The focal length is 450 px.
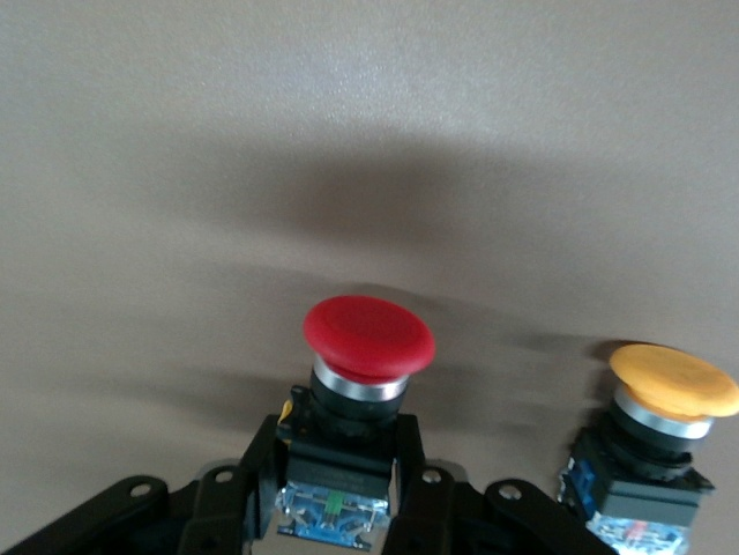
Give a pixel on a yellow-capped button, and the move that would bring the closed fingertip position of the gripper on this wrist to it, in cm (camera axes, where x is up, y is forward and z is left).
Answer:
[672,387], offset (2.5, -2.1, -10.8)

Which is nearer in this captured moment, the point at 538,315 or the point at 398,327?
the point at 398,327

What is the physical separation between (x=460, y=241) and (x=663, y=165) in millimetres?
72

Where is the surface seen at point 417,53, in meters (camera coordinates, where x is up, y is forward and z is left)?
(0.073, 0.144, -0.015)

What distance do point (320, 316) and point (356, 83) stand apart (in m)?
0.08

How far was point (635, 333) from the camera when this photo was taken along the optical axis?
168 millimetres

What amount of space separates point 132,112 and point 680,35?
18.1 centimetres

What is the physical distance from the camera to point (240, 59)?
147 millimetres

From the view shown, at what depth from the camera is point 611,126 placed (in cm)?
14.7

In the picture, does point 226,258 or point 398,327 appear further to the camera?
point 226,258

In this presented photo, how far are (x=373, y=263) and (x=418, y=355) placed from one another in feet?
0.17

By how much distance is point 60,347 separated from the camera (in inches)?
7.16

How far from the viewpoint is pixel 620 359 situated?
0.16 metres

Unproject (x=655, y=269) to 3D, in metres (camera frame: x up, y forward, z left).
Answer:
(0.003, 0.160, -0.102)

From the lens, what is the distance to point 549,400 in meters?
0.18

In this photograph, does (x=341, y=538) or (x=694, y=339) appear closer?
(x=341, y=538)

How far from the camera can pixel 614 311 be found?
0.17m

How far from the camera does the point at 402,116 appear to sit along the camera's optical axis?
149 millimetres
